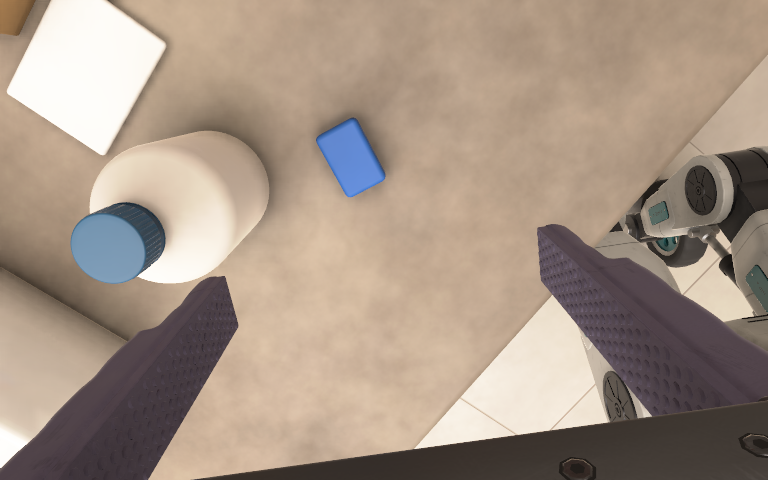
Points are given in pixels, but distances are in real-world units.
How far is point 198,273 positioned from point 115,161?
0.256 feet

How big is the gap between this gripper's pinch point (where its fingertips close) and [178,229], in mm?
129

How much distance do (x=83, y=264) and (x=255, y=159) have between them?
157mm

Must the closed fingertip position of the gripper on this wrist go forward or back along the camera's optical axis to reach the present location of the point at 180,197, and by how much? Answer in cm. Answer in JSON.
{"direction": "forward", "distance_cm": 6.4}

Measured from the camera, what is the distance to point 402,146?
38.3 centimetres

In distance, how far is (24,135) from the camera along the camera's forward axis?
0.379 meters

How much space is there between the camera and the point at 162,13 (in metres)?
0.355

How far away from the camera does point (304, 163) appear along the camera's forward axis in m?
0.386

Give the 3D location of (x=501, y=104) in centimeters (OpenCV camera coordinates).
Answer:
(8.8, -10.2, 37.4)

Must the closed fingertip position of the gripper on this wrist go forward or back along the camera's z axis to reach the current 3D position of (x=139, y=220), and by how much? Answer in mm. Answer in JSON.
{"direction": "forward", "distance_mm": 34}

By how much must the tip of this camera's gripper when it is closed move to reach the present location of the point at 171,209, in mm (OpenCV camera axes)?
(-114, -32, 60)

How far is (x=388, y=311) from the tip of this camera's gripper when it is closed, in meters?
0.220

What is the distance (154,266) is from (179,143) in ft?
0.246

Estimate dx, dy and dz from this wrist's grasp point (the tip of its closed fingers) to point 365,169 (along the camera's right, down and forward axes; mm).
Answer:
(-14, -68, 162)

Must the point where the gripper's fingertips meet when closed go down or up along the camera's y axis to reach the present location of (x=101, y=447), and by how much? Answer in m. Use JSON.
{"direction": "down", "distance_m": 0.031}

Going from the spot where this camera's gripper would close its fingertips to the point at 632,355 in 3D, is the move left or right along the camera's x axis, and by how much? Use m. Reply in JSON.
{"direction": "right", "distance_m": 0.064}

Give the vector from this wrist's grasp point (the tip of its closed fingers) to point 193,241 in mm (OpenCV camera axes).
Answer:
(-107, -15, 71)

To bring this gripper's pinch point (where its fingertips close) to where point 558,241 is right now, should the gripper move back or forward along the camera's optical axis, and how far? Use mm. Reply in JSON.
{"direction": "back", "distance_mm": 26}

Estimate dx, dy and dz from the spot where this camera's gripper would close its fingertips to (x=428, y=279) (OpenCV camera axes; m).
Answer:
(0.037, 0.017, 0.207)

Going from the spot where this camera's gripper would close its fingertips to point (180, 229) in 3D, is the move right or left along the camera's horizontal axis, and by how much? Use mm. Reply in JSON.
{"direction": "left", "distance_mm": 111}
